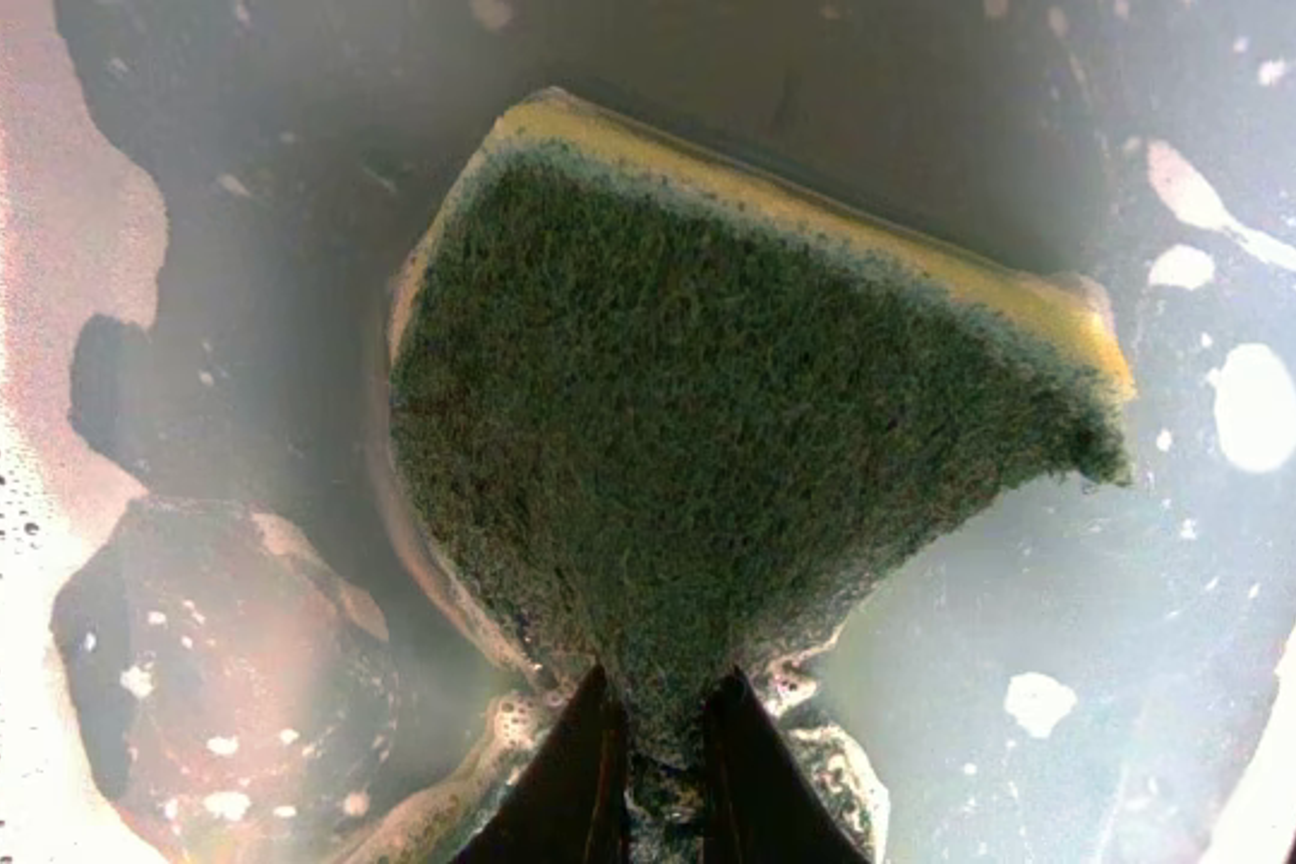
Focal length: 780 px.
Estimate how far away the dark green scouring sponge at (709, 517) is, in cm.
8.6
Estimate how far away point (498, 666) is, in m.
0.10
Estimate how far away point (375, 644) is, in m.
0.10
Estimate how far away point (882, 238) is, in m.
0.09
